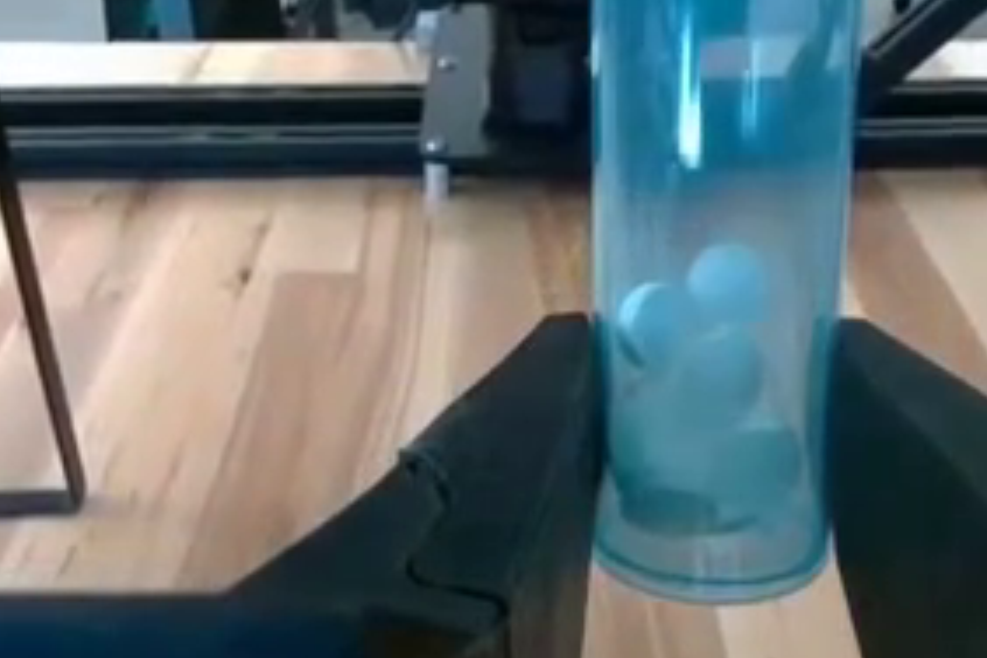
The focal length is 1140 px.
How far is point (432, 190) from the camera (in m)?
0.565
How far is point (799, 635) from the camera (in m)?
0.339
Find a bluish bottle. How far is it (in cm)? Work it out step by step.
Pixel: (715, 239)
Opposite edges: (593, 217), (845, 217)
Size in pixels = 845 − 593 = 252 px
True size ≈ 2.2 cm
Depth = focal length × true size / size in pixels = 1140 × 2.2 / 252 = 10.0 cm
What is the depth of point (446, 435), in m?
0.079
